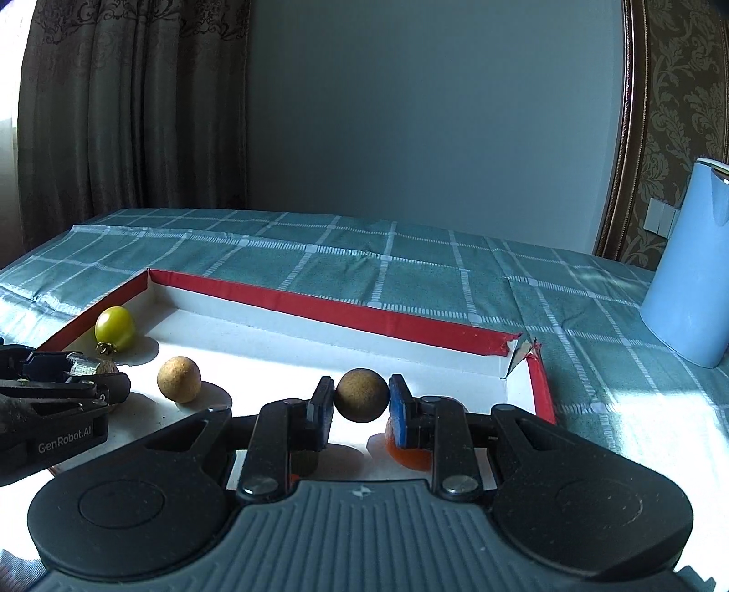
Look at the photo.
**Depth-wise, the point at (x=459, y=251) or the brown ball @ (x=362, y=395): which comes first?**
the brown ball @ (x=362, y=395)

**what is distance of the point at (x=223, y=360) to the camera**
about 8.9 in

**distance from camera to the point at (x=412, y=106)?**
about 35.4 in

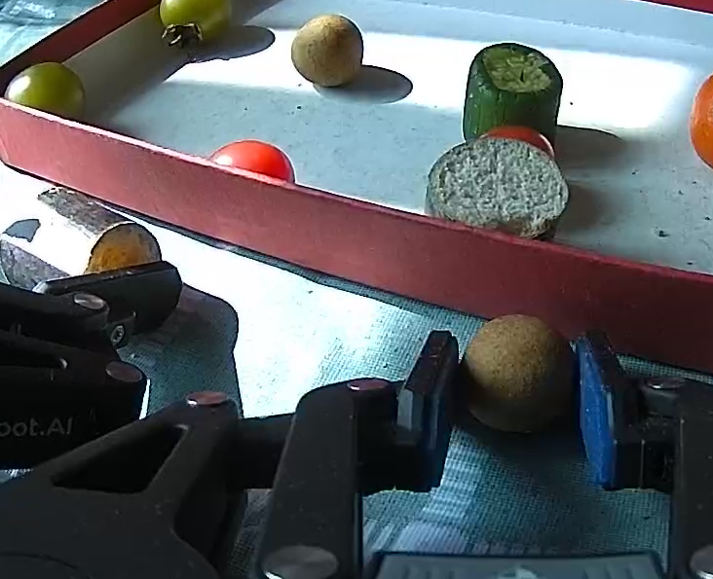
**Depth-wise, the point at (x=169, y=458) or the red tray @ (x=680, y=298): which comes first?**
the point at (x=169, y=458)

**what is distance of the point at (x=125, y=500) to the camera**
about 2.8 in

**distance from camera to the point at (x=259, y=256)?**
about 8.6 in

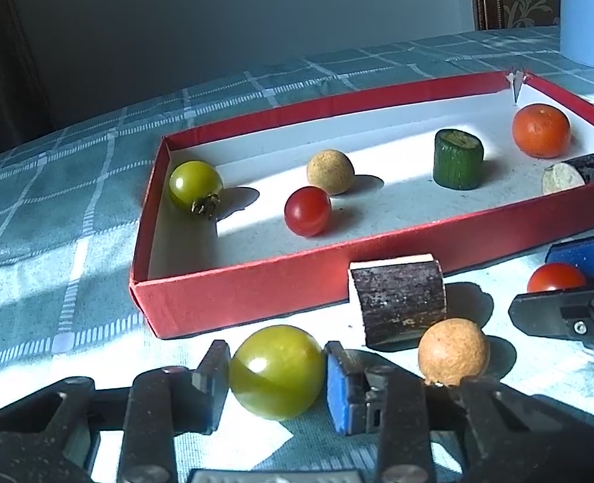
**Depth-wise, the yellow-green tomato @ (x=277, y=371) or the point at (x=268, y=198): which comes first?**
the yellow-green tomato @ (x=277, y=371)

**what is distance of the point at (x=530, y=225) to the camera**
about 7.7 in

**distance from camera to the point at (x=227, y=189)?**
about 12.2 in

